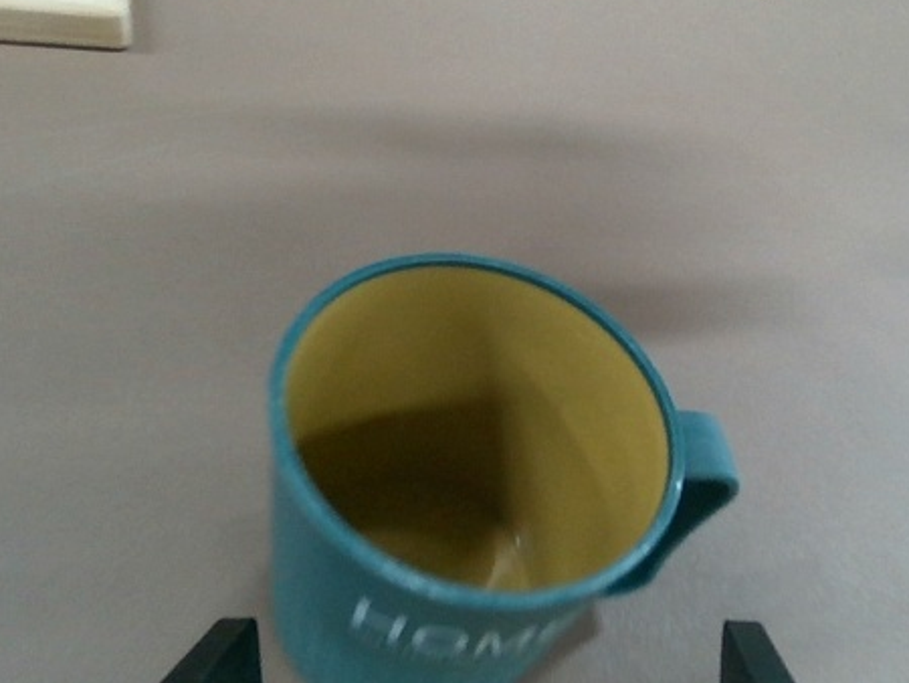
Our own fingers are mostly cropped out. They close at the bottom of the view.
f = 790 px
How much reach is still needed along the approach axis to get level with the cup?
Answer: 2.5 inches
Which horizontal and vertical shift centers the end effector on the cup?
Answer: left by 0.2 inches and up by 1.1 inches
How far forward of the tool tip is the handle near (x=710, y=483), along the tool axis?
Answer: 0.7 inches
left or right of the jaws: the handle near (x=710, y=483)
Answer: right
